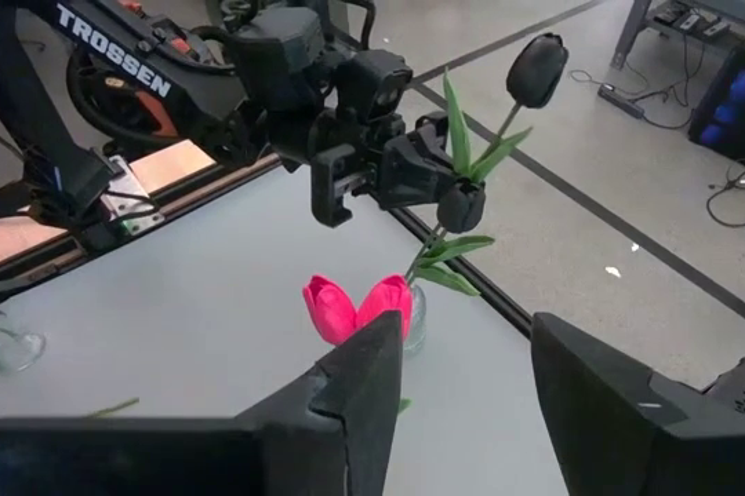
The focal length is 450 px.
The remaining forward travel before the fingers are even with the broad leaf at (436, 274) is 26.7 cm.
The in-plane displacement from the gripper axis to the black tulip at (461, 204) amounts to 1.3 cm right and 2.8 cm down.
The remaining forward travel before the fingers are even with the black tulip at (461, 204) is 22.4 cm.
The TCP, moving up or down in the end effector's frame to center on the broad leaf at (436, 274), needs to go 10.3 cm down.
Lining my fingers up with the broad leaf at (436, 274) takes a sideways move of 0.4 cm left.
